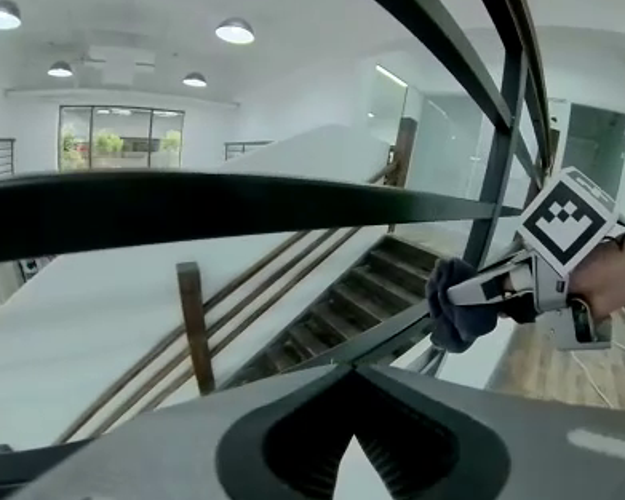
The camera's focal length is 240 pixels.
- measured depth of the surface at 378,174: 2.18 m
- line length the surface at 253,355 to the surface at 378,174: 1.97 m
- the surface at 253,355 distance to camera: 1.96 m
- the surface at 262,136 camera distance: 4.92 m
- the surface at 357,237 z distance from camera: 2.26 m
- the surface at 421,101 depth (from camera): 3.61 m
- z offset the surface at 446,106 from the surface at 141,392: 1.85 m
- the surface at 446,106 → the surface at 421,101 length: 0.48 m
